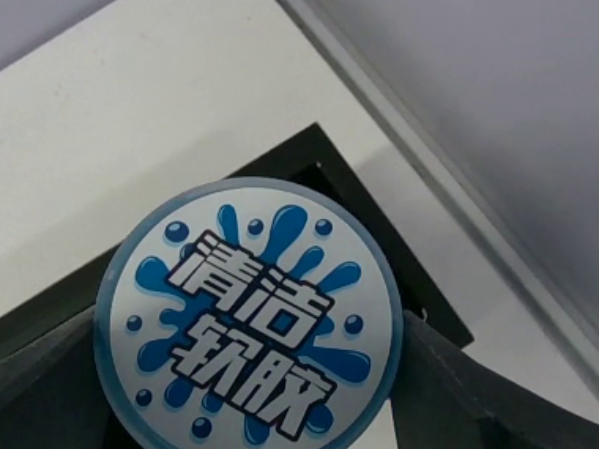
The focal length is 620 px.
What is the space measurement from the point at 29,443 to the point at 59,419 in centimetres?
1.2

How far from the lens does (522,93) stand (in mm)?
326

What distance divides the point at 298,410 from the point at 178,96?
1.073 feet

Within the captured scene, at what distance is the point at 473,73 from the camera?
13.90 inches

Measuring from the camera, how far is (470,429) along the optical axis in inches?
3.27

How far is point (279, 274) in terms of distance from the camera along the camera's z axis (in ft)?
0.399

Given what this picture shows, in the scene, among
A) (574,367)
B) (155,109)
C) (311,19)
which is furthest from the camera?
(311,19)

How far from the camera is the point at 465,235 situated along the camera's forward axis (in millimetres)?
377

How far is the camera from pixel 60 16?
41.9cm

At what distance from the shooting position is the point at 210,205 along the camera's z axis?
126 mm

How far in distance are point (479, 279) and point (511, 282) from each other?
0.069 feet

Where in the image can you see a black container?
(8, 344)

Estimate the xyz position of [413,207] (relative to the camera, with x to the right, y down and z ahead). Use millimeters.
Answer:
(69, -10, 383)

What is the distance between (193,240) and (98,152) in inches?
11.88

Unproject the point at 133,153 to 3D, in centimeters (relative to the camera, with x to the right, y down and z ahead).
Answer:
(-10.8, -4.6, 39.9)

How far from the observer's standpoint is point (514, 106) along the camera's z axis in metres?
0.337

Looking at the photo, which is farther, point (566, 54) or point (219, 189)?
point (566, 54)

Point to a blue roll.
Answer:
(248, 320)

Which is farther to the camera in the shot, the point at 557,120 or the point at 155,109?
the point at 155,109
